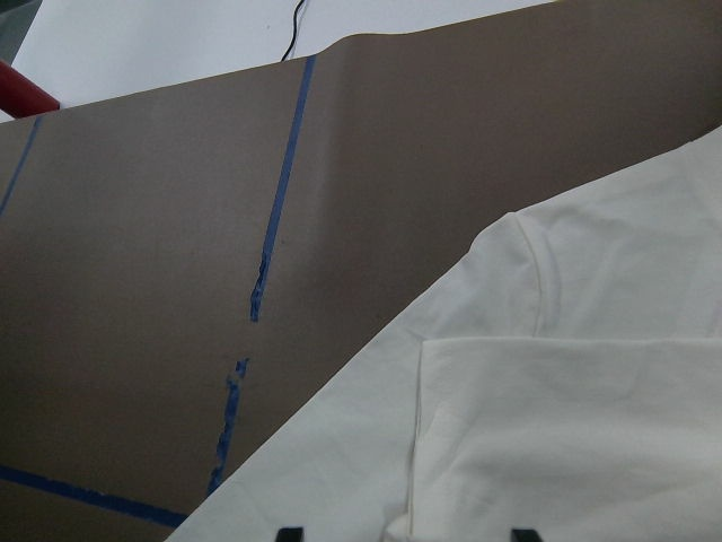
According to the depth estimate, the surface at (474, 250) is 34.4 centimeters from the camera.
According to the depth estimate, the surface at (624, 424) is 27.2 centimeters from the camera.
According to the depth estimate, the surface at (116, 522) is 38.0 centimeters from the camera.
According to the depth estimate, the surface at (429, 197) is 37.5 centimeters from the camera.
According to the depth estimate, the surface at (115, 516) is 38.2 centimeters from the camera.
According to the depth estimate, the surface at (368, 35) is 46.4 centimeters from the camera.
